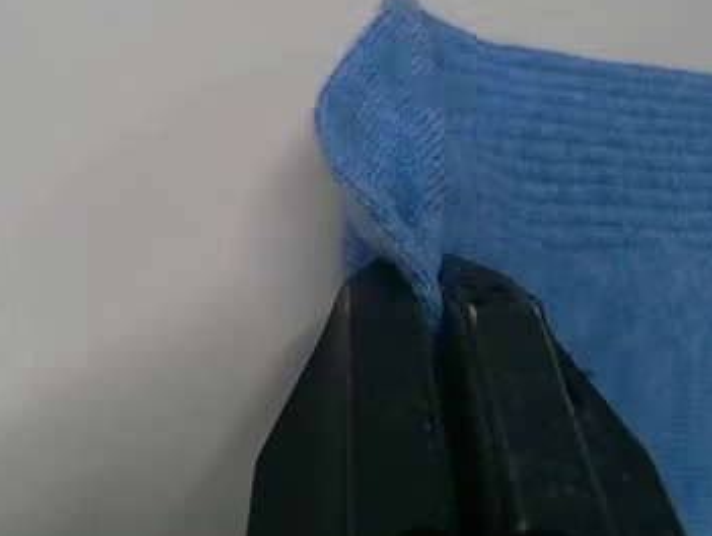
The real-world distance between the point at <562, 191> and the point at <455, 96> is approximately 2.0 centimetres.
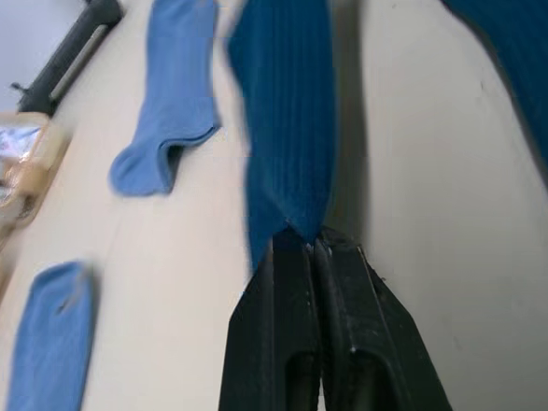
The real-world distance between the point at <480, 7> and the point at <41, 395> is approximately 28.0 centimetres.
